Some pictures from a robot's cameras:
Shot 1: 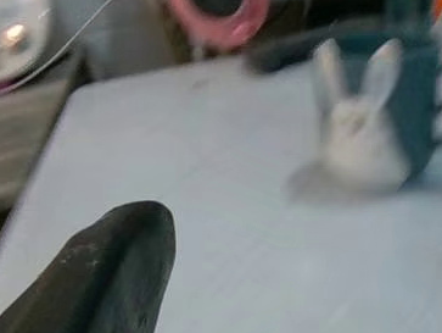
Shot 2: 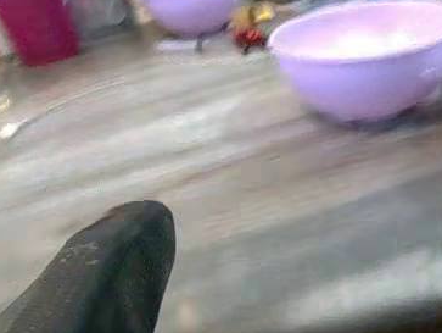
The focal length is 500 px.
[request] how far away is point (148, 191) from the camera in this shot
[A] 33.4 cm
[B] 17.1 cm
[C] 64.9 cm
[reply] [A]
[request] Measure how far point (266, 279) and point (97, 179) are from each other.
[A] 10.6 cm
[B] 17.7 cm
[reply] [B]
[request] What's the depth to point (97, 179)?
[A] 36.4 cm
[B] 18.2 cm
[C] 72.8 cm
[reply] [A]
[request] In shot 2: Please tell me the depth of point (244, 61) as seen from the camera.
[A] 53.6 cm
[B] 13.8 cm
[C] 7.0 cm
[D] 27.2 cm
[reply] [A]
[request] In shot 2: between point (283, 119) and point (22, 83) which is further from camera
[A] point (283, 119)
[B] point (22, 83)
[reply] [B]
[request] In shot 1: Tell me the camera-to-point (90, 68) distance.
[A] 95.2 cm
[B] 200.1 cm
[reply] [A]
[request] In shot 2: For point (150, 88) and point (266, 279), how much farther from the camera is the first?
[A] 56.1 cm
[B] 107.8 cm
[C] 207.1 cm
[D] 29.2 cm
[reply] [D]
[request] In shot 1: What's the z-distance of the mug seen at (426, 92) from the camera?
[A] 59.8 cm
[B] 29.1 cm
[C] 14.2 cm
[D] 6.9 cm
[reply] [B]
